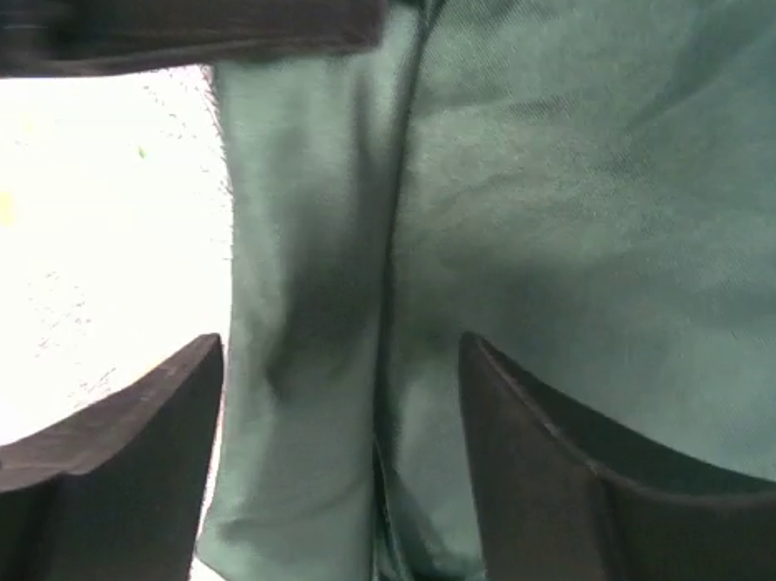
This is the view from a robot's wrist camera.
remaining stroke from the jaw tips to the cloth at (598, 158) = 3.2 cm
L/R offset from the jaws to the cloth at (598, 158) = 5.8 cm right
